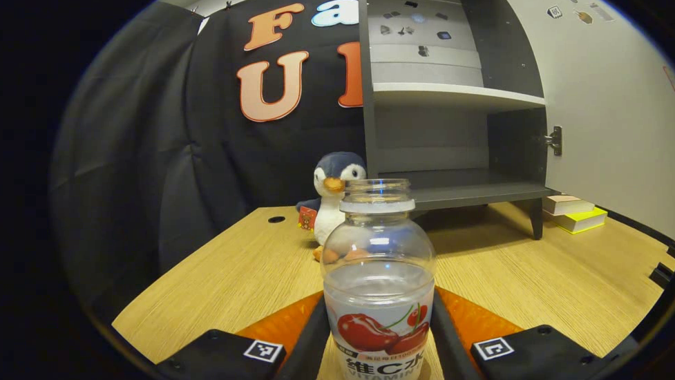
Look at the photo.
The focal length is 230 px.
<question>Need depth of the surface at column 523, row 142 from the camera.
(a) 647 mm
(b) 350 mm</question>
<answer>b</answer>
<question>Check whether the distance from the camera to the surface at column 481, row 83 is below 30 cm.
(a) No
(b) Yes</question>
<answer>a</answer>
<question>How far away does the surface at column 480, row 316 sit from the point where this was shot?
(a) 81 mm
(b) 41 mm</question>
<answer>a</answer>
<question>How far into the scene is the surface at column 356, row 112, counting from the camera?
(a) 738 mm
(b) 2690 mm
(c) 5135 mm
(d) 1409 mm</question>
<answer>a</answer>
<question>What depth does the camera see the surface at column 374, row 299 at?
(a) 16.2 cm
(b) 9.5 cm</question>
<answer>b</answer>
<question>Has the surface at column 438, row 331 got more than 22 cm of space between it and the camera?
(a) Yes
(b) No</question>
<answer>b</answer>
